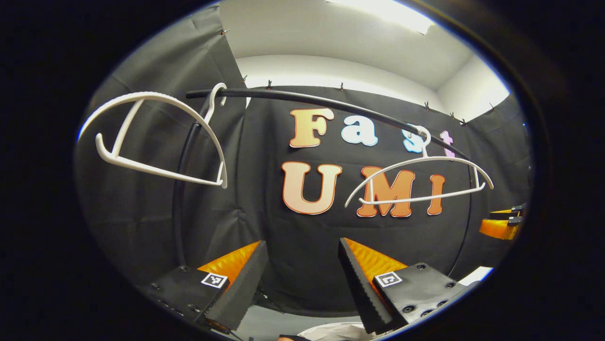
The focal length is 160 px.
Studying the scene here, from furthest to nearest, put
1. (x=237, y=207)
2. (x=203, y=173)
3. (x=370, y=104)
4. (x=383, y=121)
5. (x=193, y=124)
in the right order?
(x=370, y=104)
(x=237, y=207)
(x=203, y=173)
(x=383, y=121)
(x=193, y=124)

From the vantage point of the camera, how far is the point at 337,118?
2.906 ft

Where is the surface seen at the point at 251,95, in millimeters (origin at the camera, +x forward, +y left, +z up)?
(231, 91, 152)

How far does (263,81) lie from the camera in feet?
3.618

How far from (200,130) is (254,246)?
207mm

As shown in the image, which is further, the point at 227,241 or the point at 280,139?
the point at 280,139

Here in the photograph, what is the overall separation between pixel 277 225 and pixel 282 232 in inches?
2.08

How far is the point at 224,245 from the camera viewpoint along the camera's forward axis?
0.608 meters

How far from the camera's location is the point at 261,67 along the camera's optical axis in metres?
1.717

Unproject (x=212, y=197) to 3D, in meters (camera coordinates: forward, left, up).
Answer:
(0.611, 0.422, -0.142)

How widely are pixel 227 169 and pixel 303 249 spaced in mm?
634

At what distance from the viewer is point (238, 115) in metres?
0.830

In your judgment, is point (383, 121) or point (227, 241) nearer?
point (383, 121)

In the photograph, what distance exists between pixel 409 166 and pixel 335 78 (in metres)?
1.643

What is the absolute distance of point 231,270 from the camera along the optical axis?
0.263ft

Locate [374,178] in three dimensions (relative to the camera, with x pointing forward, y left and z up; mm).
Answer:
(734, -379, -44)

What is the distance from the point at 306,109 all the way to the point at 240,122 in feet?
1.416

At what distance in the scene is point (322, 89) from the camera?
101.3cm

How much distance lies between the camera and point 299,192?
76.3 centimetres

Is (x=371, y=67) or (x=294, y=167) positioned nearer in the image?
(x=294, y=167)

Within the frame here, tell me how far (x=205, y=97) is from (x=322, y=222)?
2.469ft

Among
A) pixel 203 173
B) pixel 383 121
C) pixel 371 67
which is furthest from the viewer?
pixel 371 67

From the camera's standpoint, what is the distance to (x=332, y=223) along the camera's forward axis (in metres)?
0.732
